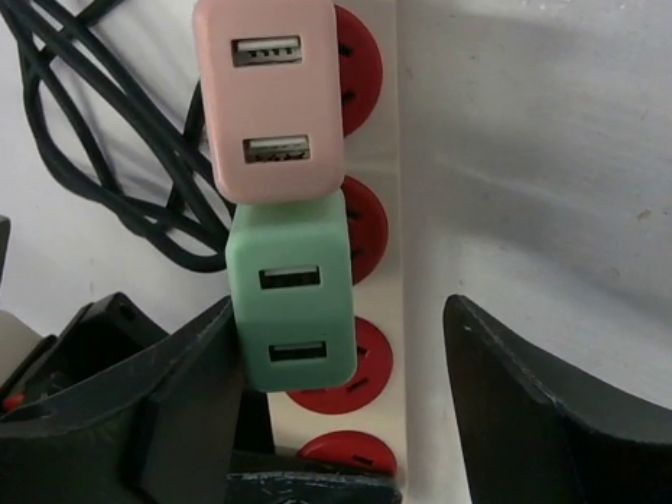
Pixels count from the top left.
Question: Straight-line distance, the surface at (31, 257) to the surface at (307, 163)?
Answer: I'd say 0.369 metres.

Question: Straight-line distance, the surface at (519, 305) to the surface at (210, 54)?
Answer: I'd say 0.119 metres.

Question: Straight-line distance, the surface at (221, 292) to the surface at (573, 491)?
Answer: I'd say 0.229 metres.

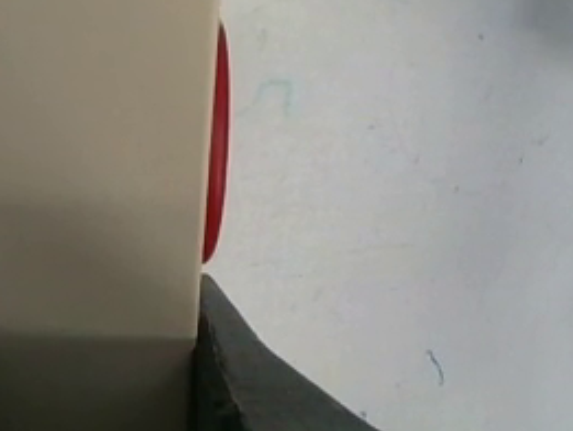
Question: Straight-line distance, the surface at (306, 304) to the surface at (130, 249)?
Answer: I'd say 0.127 metres.

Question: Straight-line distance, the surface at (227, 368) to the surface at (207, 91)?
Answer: I'd say 0.033 metres.

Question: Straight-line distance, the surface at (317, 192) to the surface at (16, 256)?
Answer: I'd say 0.121 metres.

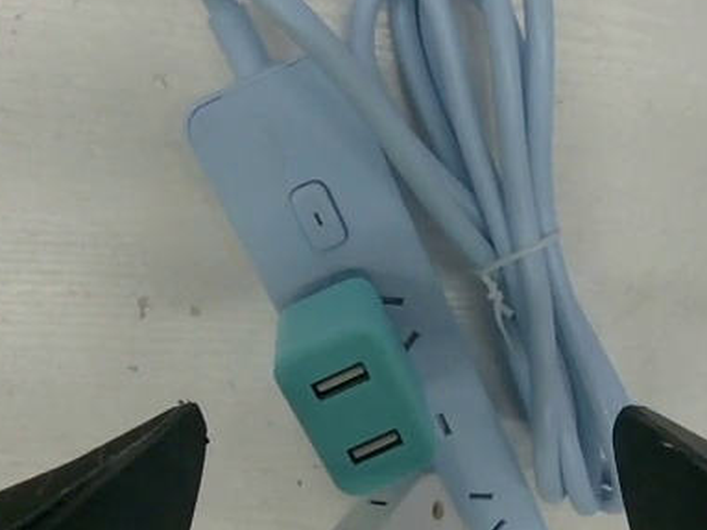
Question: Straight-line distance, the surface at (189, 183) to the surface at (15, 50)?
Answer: I'd say 0.055 metres.

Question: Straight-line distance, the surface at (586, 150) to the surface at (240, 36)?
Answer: I'd say 0.105 metres.

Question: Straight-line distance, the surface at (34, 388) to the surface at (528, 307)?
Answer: I'd say 0.154 metres.

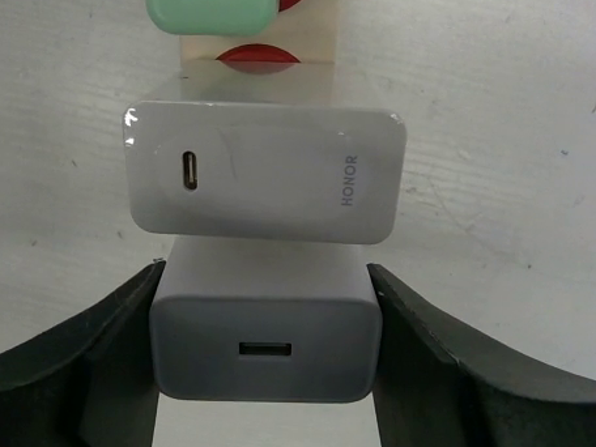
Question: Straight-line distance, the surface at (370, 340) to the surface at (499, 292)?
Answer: I'd say 0.123 metres.

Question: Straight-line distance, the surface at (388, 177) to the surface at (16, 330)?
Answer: I'd say 0.192 metres.

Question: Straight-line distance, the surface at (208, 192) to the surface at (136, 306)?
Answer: I'd say 0.030 metres.

